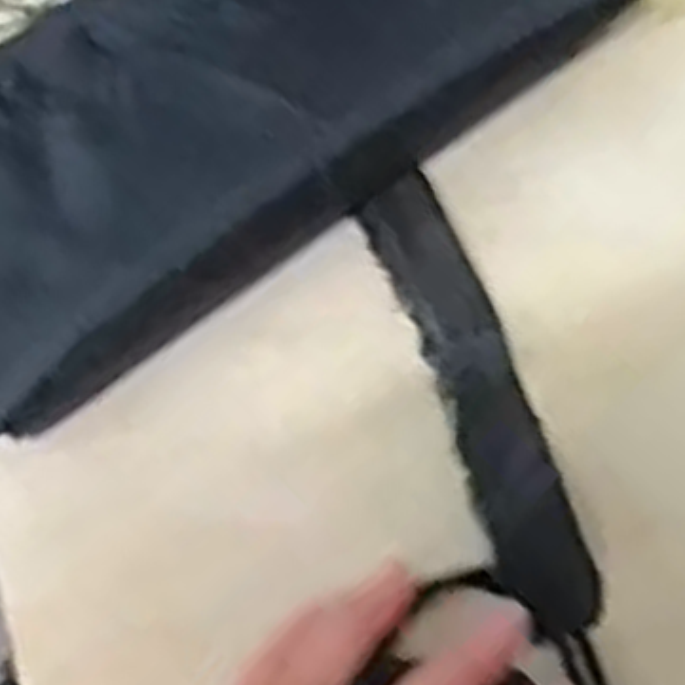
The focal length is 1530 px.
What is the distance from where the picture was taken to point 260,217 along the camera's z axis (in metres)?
0.488

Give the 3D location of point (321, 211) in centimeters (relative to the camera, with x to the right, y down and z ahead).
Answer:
(-0.7, -4.3, 49.6)

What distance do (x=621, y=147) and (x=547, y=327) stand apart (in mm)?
78

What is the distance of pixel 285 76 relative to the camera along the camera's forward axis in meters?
0.503

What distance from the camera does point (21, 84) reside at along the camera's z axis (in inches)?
19.87

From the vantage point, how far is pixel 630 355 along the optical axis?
1.557 feet

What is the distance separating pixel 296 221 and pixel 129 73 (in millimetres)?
76

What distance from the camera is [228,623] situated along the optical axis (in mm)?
445

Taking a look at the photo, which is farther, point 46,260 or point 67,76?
point 67,76

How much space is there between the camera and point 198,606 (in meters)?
0.449

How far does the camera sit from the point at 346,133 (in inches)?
19.60

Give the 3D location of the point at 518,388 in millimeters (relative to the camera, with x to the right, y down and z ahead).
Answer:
(54, 14, 467)

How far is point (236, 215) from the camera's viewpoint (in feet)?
1.590

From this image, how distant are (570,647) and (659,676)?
0.025m

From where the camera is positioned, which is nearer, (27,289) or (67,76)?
(27,289)

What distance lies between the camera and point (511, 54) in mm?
514

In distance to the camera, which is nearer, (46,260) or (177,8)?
(46,260)

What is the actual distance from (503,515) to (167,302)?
12.3 cm

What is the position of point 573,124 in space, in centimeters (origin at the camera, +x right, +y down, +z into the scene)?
(8.0, -7.5, 52.2)

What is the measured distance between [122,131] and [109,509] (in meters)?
0.121

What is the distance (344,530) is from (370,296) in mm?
77
